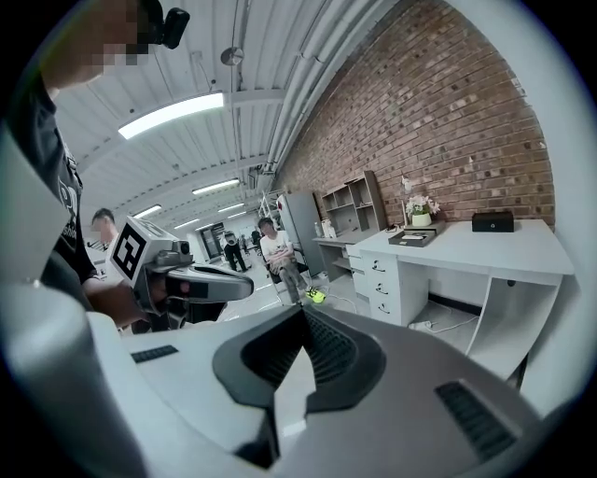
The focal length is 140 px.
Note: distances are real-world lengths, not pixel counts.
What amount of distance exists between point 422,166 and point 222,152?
3.382 m

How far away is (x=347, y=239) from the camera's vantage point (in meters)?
1.402

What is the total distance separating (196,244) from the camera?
13.162ft

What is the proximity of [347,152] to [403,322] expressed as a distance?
177.2cm

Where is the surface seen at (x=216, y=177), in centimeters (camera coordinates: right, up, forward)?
(-231.0, 163.1, 330.2)

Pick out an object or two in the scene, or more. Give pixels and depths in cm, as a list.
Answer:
- tray (412, 237): 72.8 cm

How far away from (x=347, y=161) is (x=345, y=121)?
454 millimetres

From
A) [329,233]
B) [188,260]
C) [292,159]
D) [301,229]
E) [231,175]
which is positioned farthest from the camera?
[231,175]

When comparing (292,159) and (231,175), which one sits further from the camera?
(231,175)

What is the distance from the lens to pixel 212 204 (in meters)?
4.026

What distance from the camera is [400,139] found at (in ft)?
2.869

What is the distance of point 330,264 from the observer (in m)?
2.089

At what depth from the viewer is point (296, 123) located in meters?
1.860

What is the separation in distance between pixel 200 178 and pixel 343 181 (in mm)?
3220

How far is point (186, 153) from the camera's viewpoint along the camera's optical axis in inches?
77.76

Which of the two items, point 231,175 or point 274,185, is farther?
point 274,185

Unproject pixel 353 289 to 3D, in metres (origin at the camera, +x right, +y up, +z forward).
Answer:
(0.656, -0.669, 1.701)

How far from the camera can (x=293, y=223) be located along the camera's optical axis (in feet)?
7.577
